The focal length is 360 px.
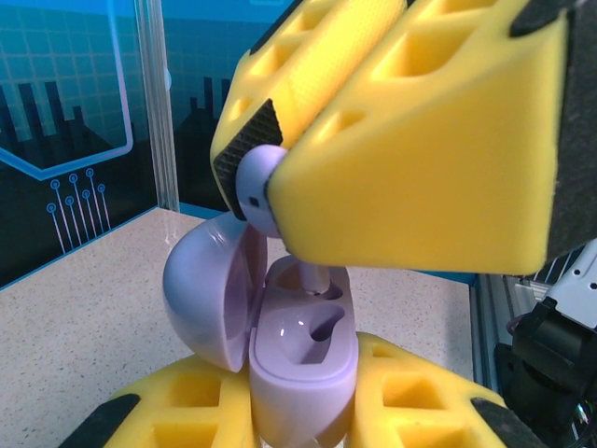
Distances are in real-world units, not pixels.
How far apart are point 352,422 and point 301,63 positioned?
0.06 metres

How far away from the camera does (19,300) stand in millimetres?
553

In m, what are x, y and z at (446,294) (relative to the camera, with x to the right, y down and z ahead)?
(0.256, 0.123, 0.626)

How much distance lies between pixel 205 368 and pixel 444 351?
0.52m

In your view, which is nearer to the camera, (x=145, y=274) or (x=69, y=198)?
(x=145, y=274)

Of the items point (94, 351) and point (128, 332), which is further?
point (128, 332)

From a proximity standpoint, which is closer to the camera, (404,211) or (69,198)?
(404,211)

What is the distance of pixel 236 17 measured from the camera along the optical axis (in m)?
0.69

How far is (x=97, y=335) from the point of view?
49.9 centimetres

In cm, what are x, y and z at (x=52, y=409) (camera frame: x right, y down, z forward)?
(-27.2, 20.6, 39.8)

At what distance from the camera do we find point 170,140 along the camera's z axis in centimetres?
84.3

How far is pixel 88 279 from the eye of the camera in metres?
0.61

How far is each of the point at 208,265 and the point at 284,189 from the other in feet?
0.07

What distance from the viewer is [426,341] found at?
1.723 ft

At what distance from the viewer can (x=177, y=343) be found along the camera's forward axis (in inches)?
19.49

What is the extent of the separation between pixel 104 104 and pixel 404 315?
2.226ft

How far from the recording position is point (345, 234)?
51mm
